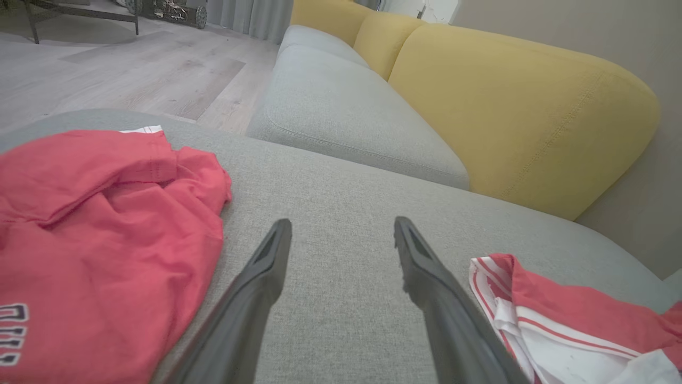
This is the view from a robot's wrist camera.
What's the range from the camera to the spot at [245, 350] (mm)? 62 mm
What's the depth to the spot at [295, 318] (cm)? 17.6 cm
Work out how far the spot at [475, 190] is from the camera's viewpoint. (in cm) 71.8 cm
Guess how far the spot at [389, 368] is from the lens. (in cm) 17.0 cm
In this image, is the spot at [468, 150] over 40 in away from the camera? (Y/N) N
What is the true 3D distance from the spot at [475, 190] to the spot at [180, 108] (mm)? 1236 mm
